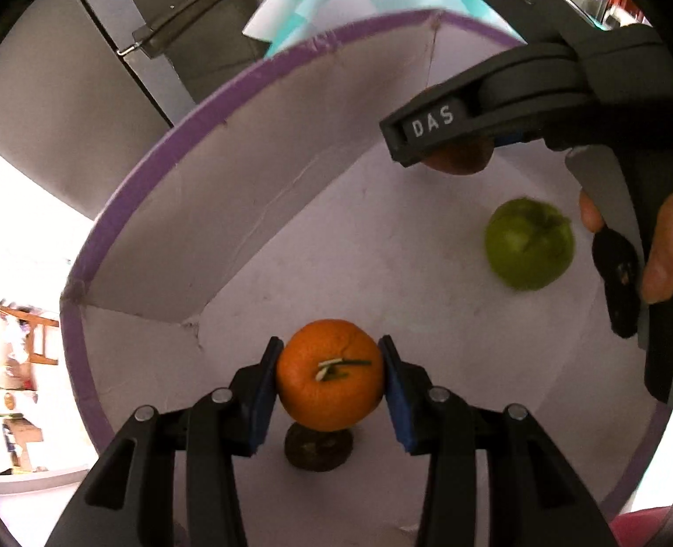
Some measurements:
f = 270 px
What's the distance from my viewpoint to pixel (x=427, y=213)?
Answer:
roughly 189 mm
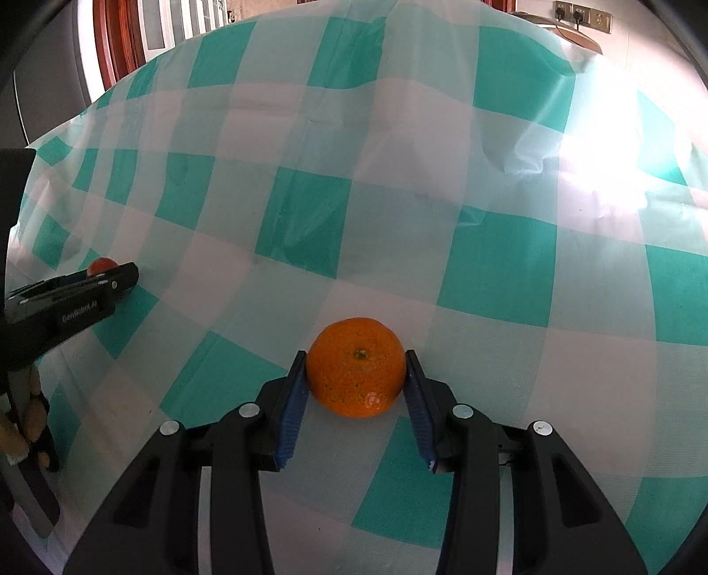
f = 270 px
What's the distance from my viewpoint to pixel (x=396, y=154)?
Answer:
roughly 124 mm
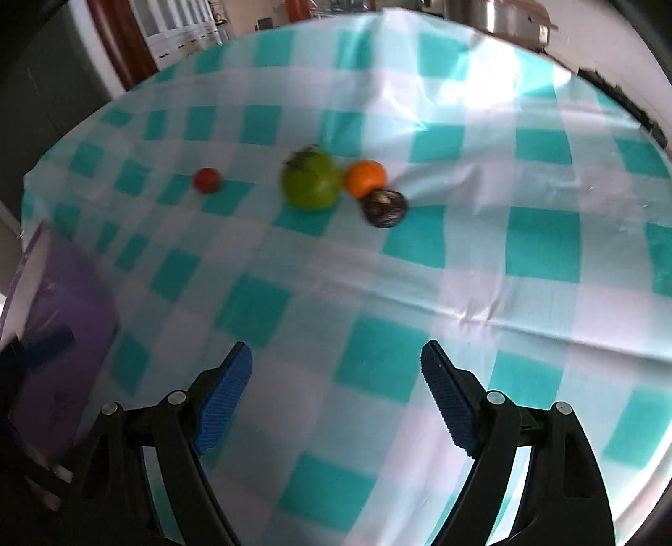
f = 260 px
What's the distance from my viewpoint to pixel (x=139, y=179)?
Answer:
roughly 311 mm
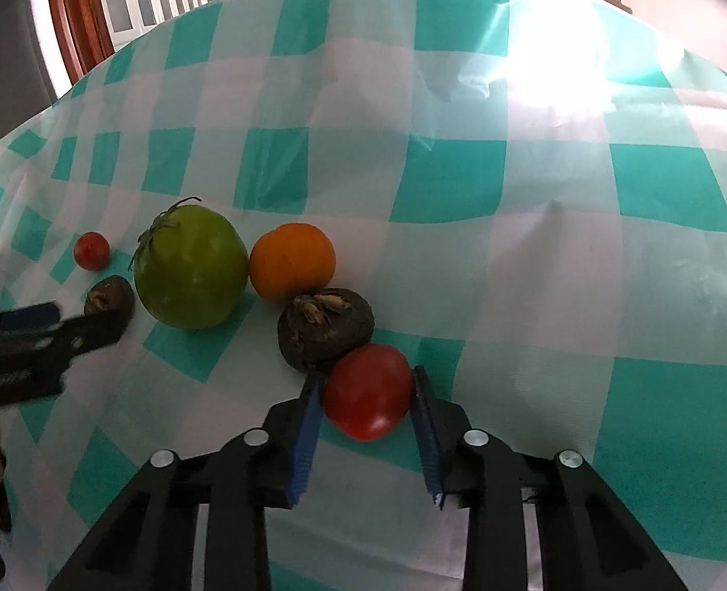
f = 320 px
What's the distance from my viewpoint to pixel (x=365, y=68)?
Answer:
roughly 150 mm
